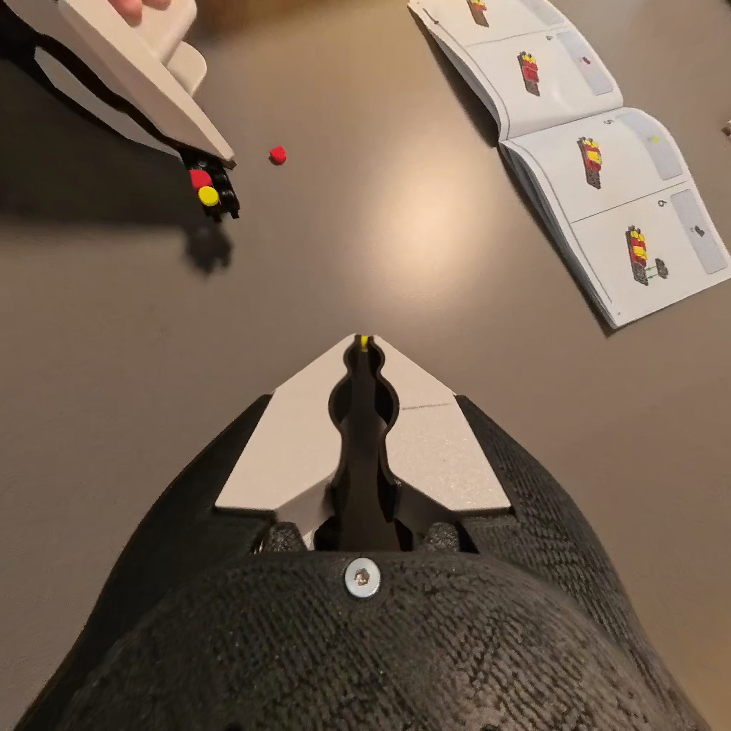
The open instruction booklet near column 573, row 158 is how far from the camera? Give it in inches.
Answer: about 7.3 inches
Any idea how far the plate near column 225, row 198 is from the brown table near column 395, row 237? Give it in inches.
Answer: about 3.5 inches
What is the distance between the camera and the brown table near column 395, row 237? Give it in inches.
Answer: about 6.8 inches
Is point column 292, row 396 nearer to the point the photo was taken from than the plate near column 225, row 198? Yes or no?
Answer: yes
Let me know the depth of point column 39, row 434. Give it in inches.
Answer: about 5.2 inches
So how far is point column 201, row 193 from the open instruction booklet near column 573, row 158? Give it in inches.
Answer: about 8.3 inches
